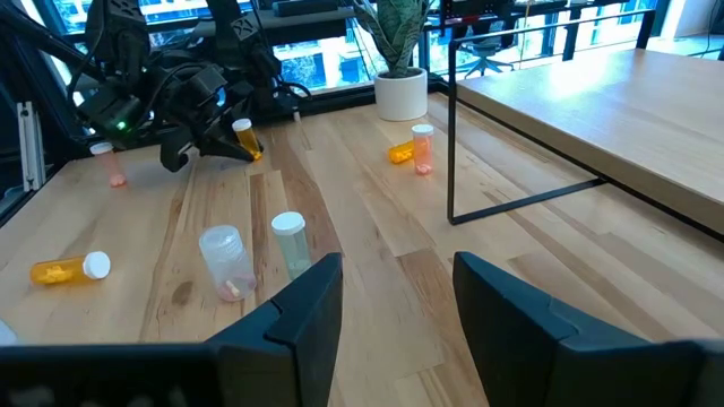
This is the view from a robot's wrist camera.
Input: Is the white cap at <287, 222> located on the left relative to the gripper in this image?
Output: Yes.
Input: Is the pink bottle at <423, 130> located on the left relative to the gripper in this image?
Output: No.
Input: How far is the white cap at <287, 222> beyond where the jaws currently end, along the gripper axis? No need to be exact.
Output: 19 centimetres.
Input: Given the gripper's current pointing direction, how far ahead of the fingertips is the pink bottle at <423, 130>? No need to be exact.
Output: 36 centimetres.
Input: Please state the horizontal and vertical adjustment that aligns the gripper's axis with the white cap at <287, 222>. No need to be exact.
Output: 8 centimetres left / 7 centimetres down.
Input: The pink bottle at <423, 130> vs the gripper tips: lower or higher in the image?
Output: Higher.
